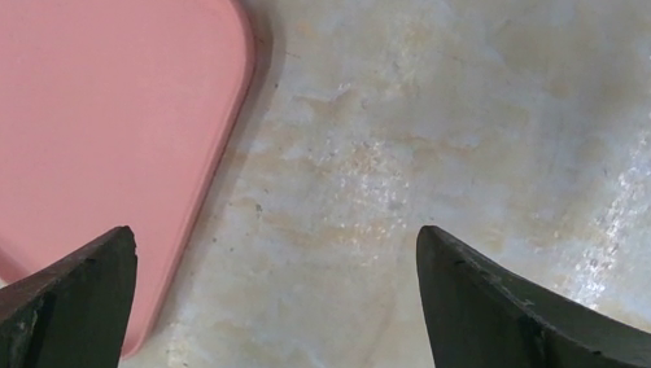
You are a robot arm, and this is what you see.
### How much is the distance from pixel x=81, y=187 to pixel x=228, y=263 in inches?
They're about 3.8 inches apart.

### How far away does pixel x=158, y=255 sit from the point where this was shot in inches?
Its depth is about 11.5 inches.

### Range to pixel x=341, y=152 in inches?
Estimated at 9.4 inches.

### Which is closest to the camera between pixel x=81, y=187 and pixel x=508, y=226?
Pixel x=508, y=226.

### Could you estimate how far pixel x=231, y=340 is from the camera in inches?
About 11.4 inches from the camera.

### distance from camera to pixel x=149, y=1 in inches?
Somewhere near 10.0 inches.

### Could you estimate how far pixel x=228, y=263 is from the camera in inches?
Approximately 10.9 inches.

